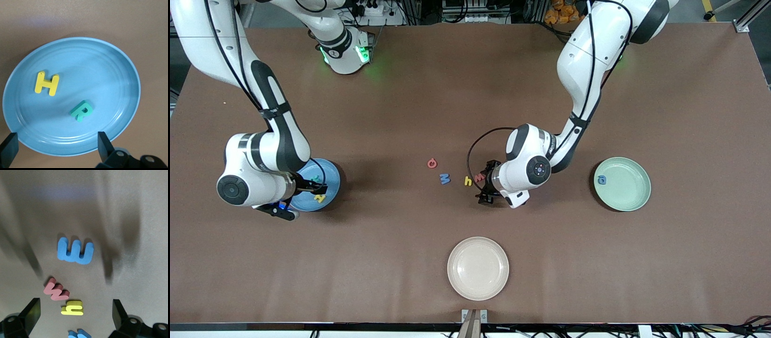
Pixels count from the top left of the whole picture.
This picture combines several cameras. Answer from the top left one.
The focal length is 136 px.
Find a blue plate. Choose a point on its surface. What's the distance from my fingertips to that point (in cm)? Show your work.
Where the fingertips would meet: pixel (58, 133), depth ≈ 16.4 cm
Blue plate: pixel (108, 70), depth ≈ 19.8 cm
Ahead = object depth - fingertip depth = 19.8 - 16.4 = 3.4 cm
Right of the fingertips ≈ 7.1 cm
Down from the fingertips ≈ -8.1 cm
Straight-line distance = √(ahead² + right² + down²) = √(3.4² + 7.1² + (-8.1)²) = 11.3 cm
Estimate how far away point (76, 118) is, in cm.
22.3
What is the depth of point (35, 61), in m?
0.17
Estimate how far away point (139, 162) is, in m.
0.10
